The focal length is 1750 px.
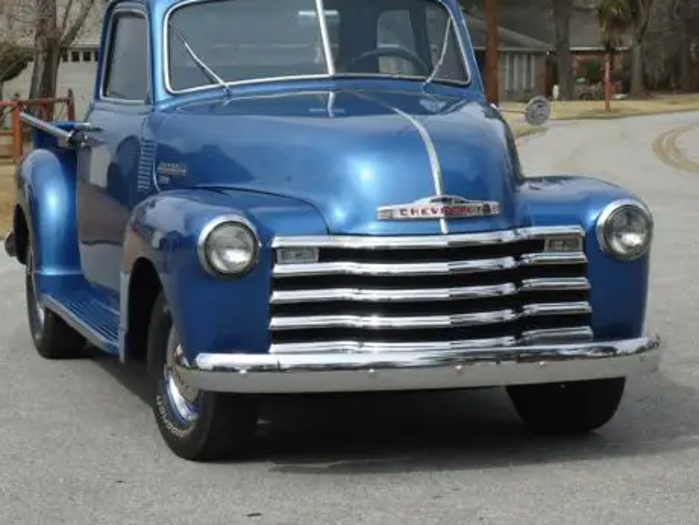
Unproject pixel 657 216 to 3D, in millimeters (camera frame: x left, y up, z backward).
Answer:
(-3218, 484, -18340)

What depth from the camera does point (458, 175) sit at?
273 inches

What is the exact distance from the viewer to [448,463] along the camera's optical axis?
7083 millimetres

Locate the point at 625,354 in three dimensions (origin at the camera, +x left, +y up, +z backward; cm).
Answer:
(-108, -36, -689)

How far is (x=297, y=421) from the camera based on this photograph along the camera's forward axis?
8.06m

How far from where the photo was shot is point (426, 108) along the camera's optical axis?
25.4 feet

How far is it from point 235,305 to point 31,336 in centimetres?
445

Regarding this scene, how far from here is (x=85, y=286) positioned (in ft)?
31.3

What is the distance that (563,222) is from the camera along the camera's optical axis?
275 inches

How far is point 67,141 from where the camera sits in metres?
9.53

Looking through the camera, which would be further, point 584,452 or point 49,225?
point 49,225

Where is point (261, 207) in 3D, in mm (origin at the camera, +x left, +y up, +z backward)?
(345, 217, -6835)

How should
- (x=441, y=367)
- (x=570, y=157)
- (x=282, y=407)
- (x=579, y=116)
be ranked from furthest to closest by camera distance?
(x=579, y=116)
(x=570, y=157)
(x=282, y=407)
(x=441, y=367)

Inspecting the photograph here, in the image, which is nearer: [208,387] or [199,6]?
[208,387]

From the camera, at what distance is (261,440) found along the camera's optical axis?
757 cm

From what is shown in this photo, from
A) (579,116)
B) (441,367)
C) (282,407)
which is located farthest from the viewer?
(579,116)

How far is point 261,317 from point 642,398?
261cm

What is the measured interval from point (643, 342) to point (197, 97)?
245cm

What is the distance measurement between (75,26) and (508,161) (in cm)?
2800

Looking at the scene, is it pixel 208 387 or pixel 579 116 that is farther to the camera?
pixel 579 116

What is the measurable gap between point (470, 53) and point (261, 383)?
2810 millimetres

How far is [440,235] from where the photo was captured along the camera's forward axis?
675cm

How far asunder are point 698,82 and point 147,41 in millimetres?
68107
